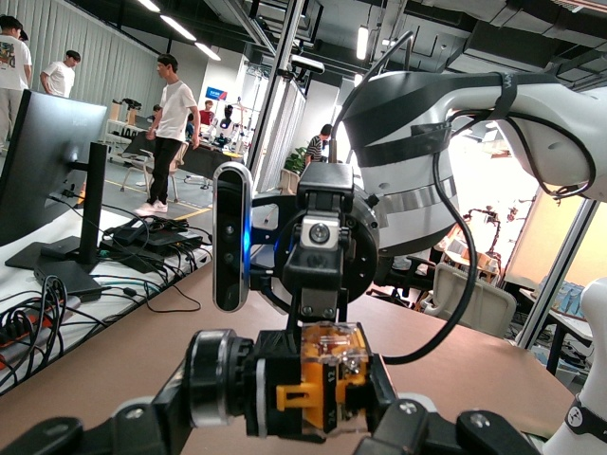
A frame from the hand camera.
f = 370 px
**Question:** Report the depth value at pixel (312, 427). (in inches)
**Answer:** 5.1 in

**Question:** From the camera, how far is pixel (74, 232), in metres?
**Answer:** 1.237 m

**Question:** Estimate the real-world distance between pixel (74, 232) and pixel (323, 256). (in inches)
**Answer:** 52.3 in

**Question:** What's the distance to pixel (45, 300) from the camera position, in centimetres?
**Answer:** 71.2 cm

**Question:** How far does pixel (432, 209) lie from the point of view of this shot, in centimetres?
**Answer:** 35.4 cm

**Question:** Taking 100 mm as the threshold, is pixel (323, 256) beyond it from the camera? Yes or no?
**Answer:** yes

